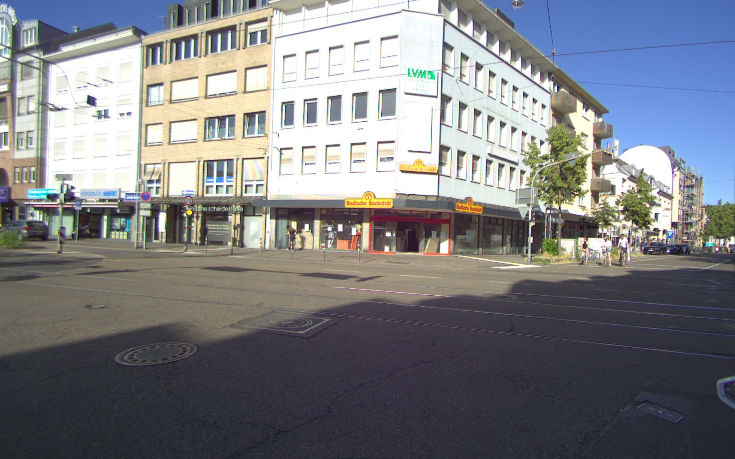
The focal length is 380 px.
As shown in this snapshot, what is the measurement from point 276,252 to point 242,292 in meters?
13.4

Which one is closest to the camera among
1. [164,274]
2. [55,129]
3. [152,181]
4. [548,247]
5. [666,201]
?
[164,274]

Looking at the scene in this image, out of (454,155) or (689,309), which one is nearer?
(689,309)

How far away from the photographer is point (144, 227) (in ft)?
104

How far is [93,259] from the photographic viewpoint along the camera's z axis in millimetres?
12719

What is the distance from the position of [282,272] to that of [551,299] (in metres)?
7.37

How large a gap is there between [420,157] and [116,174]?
2661cm

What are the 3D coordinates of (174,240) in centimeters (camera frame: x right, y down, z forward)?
(-1467, 56, 2827)

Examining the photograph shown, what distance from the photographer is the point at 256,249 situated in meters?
20.7

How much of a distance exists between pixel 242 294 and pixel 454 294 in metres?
4.52

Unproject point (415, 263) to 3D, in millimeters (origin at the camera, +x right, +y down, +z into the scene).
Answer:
(2043, 1378, 17246)

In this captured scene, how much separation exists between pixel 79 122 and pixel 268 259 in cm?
3065

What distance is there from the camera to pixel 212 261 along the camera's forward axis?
13.5m

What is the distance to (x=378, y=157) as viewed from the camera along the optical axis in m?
23.4

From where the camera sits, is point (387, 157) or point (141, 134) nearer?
point (387, 157)

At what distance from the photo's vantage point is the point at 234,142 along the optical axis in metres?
27.3

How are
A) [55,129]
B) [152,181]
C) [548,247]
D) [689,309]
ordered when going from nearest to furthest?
1. [689,309]
2. [548,247]
3. [152,181]
4. [55,129]

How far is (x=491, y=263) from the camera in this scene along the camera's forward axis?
19.0m

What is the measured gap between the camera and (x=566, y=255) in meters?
26.1

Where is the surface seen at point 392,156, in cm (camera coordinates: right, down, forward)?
(132, -438, 2270)

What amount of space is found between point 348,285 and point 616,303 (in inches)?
234

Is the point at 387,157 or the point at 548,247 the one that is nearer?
the point at 387,157

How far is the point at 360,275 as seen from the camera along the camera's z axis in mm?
11159
